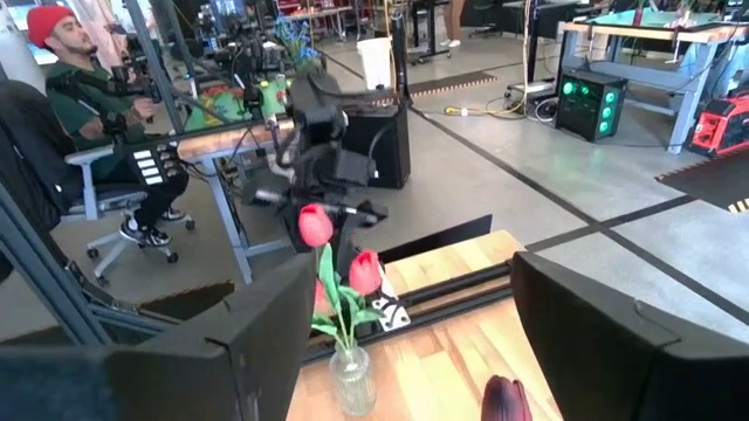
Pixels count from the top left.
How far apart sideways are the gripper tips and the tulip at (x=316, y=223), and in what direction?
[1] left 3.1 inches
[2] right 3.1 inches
1
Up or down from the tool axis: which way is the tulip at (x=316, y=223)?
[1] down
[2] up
1
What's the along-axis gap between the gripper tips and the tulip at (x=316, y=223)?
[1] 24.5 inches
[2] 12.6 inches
2
